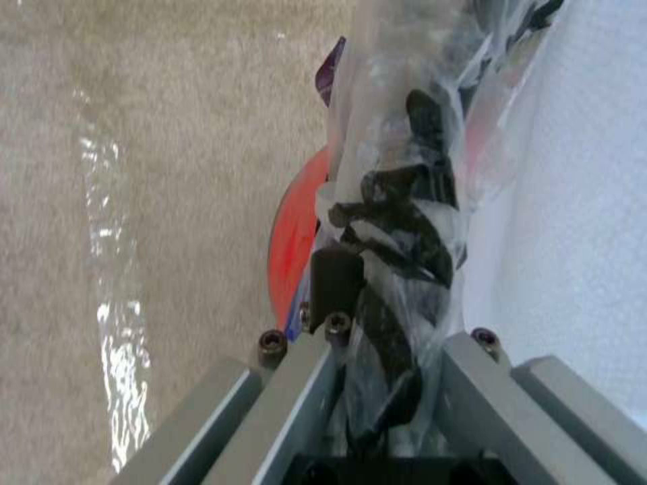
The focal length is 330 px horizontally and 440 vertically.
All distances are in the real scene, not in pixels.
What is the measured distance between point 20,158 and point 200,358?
0.247 m

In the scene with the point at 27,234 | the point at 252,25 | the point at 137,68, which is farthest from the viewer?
the point at 252,25

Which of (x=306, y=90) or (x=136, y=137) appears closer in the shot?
(x=136, y=137)

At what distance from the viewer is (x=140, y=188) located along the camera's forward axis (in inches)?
14.80

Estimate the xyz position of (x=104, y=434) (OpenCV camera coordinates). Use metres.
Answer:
(-0.226, 0.149, 0.338)

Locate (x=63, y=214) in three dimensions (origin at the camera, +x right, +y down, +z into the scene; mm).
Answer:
(-277, -23, 349)

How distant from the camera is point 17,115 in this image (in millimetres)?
351

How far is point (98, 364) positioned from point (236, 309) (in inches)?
5.86

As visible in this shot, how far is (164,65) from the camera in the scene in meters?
0.401

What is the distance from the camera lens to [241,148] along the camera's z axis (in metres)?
0.420

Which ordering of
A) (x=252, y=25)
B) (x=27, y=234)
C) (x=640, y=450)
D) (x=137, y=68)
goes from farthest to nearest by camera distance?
(x=252, y=25)
(x=137, y=68)
(x=27, y=234)
(x=640, y=450)

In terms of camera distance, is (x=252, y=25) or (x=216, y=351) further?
(x=252, y=25)

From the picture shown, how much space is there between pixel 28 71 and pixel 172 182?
175 millimetres

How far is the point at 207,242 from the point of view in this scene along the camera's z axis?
39.7 centimetres

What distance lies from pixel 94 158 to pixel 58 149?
0.035 meters

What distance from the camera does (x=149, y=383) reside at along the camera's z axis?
36.0 centimetres

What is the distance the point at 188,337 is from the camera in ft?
1.249

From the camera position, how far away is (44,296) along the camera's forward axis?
1.106 feet

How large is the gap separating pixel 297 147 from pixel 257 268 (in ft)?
0.439

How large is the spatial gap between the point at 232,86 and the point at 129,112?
0.405ft

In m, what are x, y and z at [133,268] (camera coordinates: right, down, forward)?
(-0.212, 0.021, 0.367)

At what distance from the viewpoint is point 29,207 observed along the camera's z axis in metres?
0.340
